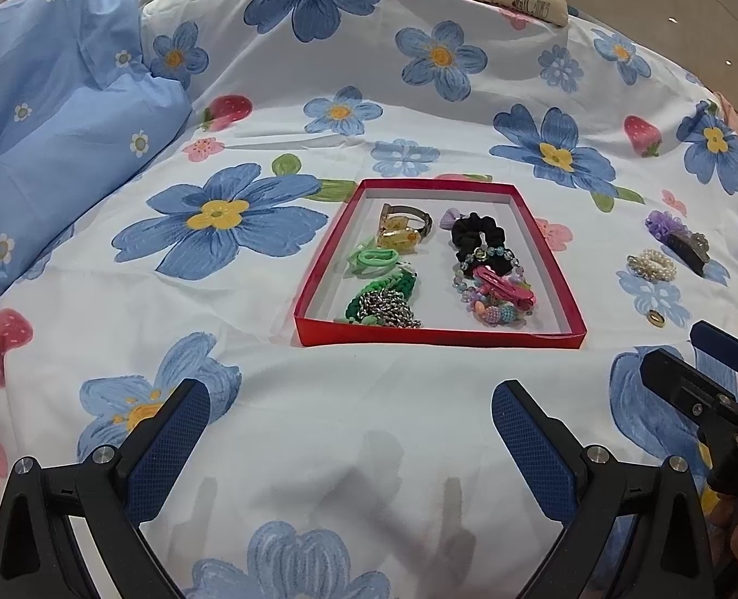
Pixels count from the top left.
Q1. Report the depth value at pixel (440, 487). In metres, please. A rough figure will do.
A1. 0.13 m

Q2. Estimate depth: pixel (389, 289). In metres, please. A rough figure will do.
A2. 0.29 m

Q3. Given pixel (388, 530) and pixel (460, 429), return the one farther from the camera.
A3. pixel (460, 429)

